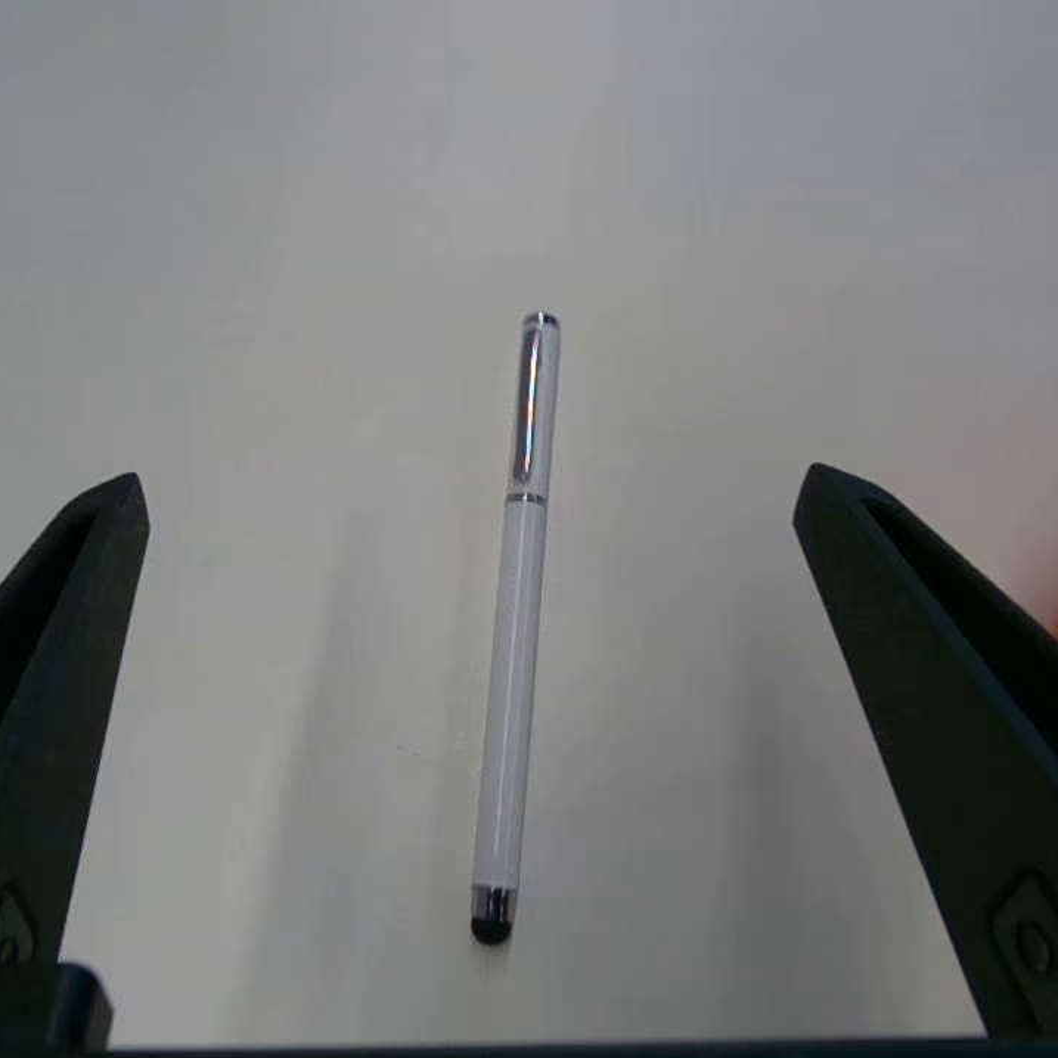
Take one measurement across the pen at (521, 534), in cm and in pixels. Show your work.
Actual size ≈ 14.8 cm
Endpoints: (490, 944), (539, 312)
Apparent size = √((539 − 490)² + (944 − 312)²) = 634 px
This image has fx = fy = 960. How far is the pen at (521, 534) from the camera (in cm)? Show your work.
Depth = focal length × actual size ÷ apparent size = 960 × 14.8 ÷ 634 = 22.4 cm
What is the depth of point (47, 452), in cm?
24.5
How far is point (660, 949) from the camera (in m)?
0.190
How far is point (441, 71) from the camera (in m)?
0.271
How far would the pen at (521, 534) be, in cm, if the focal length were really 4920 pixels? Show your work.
Depth = focal length × actual size ÷ apparent size = 4920 × 14.8 ÷ 634 = 114.9 cm
